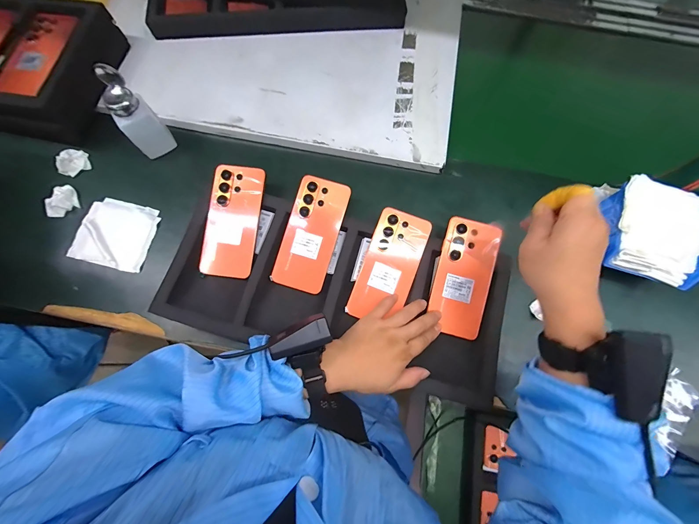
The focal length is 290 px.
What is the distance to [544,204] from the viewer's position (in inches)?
12.27

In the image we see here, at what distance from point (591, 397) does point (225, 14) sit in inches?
29.40

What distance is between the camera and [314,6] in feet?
1.704

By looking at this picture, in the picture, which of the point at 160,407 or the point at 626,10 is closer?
the point at 160,407

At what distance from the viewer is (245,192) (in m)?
0.442

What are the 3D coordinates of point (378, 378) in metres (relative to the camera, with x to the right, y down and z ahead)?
(0.035, 0.140, 0.355)

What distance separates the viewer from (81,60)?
404 millimetres

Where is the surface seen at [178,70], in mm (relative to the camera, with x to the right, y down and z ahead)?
(-289, -323, 497)

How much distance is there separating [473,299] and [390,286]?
0.121 m

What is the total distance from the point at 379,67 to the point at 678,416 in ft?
2.248

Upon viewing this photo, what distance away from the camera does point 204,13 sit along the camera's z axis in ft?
1.691

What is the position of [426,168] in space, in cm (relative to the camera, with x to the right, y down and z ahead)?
(12.9, -15.7, 49.2)

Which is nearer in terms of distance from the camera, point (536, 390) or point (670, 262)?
point (536, 390)

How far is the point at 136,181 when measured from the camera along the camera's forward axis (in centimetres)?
48.4

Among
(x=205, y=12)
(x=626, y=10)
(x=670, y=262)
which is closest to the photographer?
(x=670, y=262)

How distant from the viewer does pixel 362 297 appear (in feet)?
1.398

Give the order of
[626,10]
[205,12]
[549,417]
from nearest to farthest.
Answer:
1. [549,417]
2. [205,12]
3. [626,10]

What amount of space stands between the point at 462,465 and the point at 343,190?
575mm

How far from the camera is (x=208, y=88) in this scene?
1.606ft

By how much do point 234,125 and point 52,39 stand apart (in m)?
0.264

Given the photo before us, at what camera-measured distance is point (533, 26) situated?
3.310 ft

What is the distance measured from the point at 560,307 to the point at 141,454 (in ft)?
1.222

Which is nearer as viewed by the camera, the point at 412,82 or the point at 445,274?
the point at 445,274
